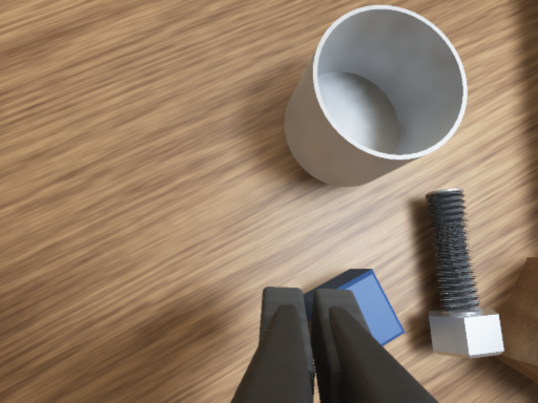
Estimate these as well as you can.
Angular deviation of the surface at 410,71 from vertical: 0 degrees
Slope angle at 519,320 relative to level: 90 degrees
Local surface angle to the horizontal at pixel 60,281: 0 degrees
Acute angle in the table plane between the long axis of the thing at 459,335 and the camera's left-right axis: 86 degrees
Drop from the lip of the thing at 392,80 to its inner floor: 5 cm
